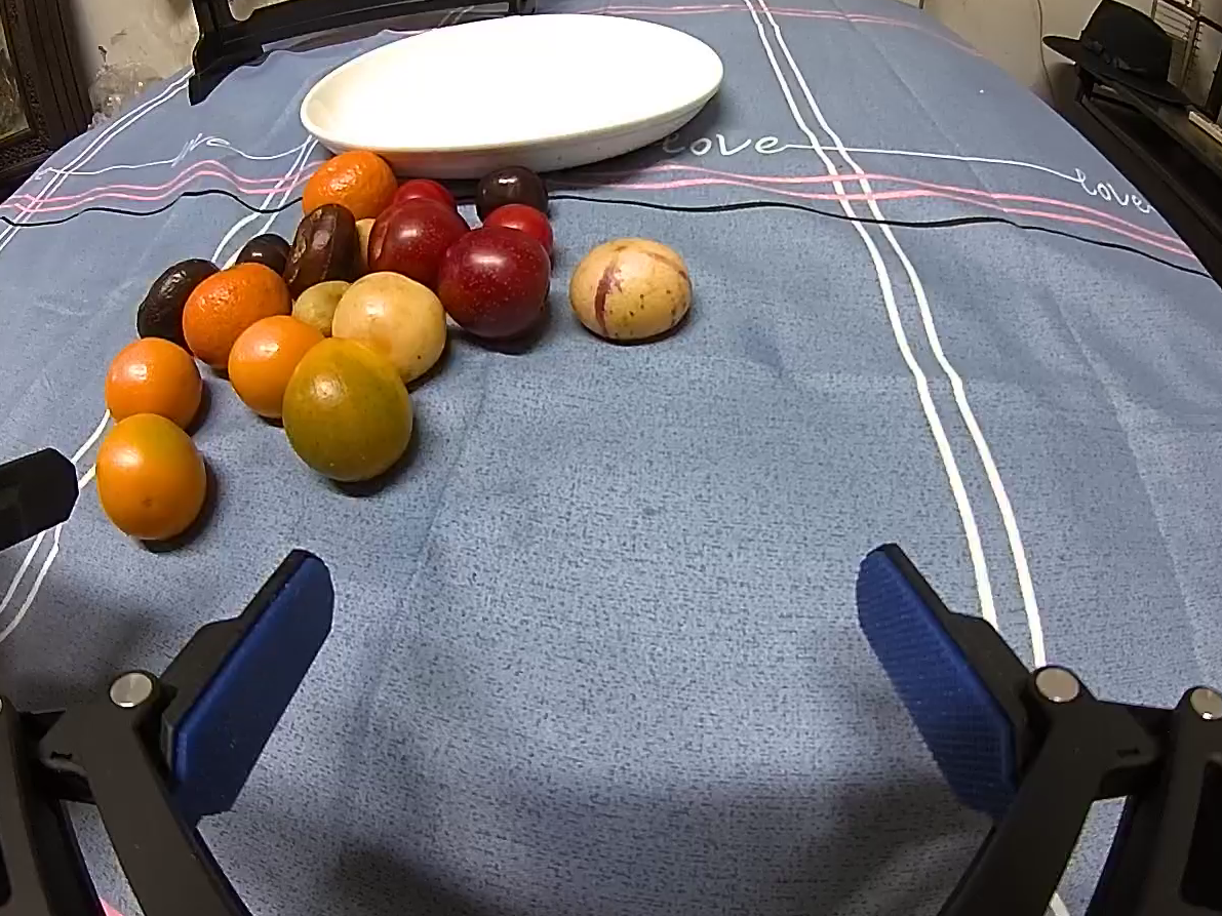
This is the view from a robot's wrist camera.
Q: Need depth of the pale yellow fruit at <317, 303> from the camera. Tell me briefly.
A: 207 millimetres from the camera.
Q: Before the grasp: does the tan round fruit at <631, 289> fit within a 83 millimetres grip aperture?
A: yes
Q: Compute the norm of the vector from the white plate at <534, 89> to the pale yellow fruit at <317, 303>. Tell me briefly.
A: Straight line: 246 millimetres.
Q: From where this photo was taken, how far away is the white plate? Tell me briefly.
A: Estimated at 384 millimetres.
